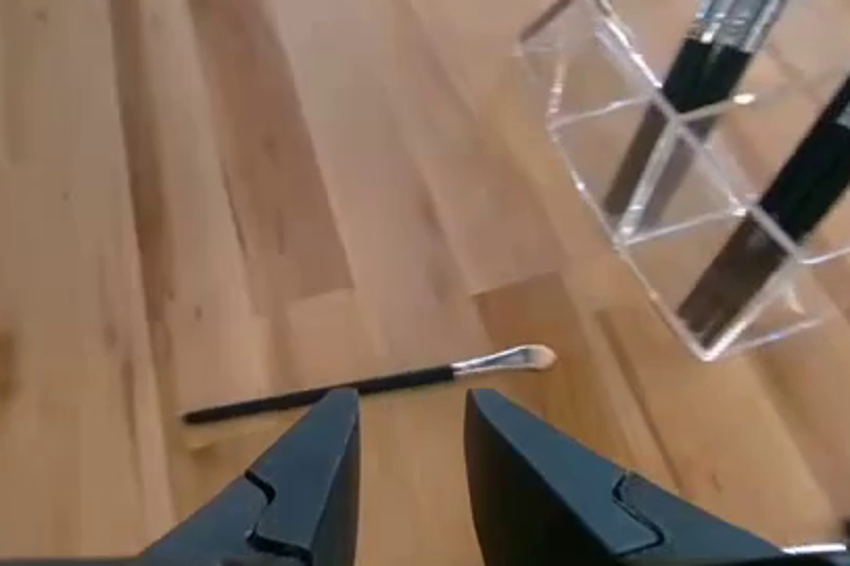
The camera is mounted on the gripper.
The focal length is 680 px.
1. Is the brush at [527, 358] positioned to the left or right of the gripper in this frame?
Right
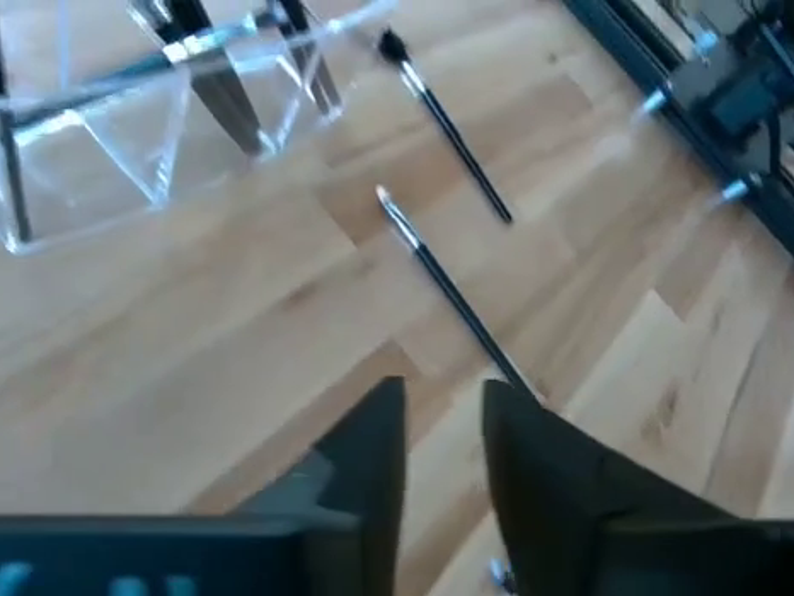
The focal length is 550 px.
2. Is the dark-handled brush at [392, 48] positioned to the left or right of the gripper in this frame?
Left
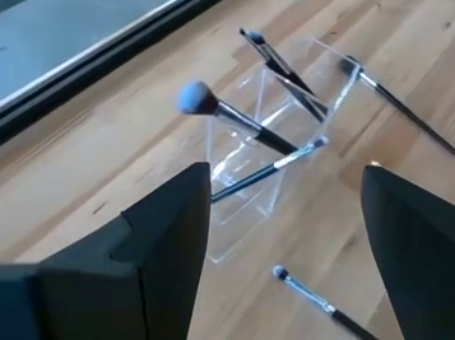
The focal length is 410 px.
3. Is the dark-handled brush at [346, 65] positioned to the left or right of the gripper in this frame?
Right
